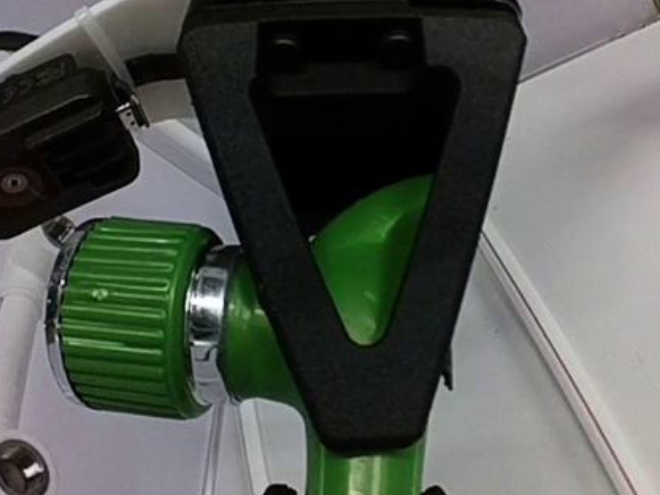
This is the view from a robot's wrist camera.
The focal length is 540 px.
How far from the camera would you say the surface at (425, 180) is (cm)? 9.6 centimetres or so.
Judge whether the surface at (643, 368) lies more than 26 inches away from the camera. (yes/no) no
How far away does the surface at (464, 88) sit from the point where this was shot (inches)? Approximately 3.6 inches.
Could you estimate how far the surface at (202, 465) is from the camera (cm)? Roughly 74.0 centimetres.
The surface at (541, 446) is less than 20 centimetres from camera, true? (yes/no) no
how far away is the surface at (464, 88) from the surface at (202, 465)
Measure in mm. About 767 millimetres, straight-line.
